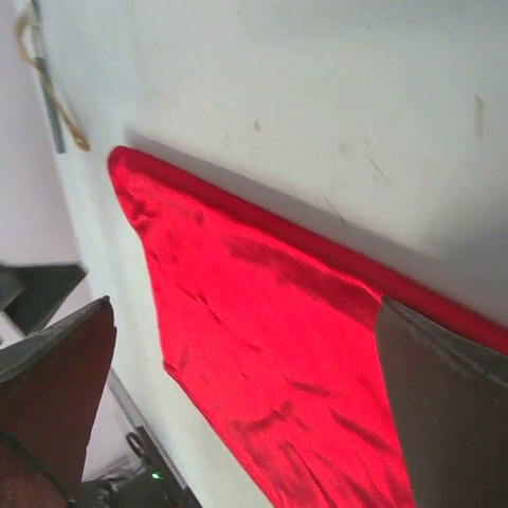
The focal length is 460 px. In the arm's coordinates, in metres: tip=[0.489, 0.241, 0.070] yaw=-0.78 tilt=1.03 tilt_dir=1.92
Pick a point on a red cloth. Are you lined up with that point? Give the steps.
Red cloth: pixel (269, 293)
Going straight down, the gripper lands at: (347, 265)
Gap right in the image ≈ -0.053 m
Gap up in the image ≈ -0.045 m
Image right, in the arm's axes = (cos(yaw), sin(yaw)) = (cos(-0.78), sin(-0.78)) = (0.711, -0.703)
Image up, in the arm's axes = (-sin(yaw), cos(yaw)) = (0.703, 0.711)
Move = gap right × image right + gap up × image up = -0.053 × (0.711, -0.703) + (-0.045) × (0.703, 0.711) = (-0.069, 0.005) m
Target = tip + move = (0.489, 0.241) + (-0.069, 0.005) = (0.420, 0.246) m
Distance to move = √((-0.069)² + 0.005²) = 0.069 m
Lined up (within 0.02 m)? 0.069 ≥ 0.02, so no
